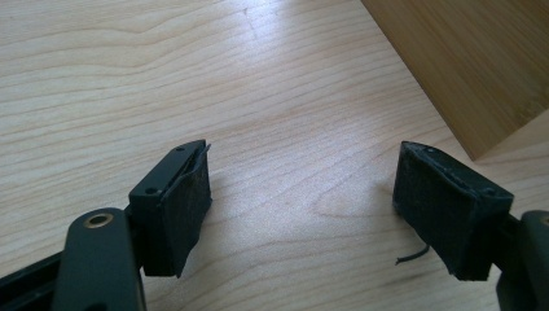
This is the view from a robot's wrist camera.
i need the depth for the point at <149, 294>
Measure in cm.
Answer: 9.4cm
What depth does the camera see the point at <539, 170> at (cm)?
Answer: 11.2cm
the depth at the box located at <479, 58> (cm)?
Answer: 10.6cm
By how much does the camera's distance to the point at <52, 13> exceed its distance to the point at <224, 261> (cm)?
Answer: 6.2cm
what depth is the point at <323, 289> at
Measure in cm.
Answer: 9.4cm
